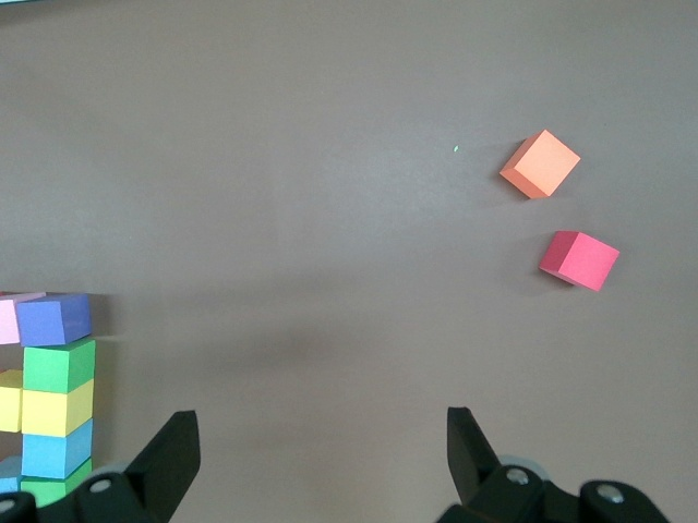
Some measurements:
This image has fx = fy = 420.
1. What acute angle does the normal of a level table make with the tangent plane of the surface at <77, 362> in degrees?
4
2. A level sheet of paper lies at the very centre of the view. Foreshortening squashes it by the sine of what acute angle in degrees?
84
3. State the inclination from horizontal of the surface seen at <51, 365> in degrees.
5
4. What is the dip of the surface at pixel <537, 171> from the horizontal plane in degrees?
2
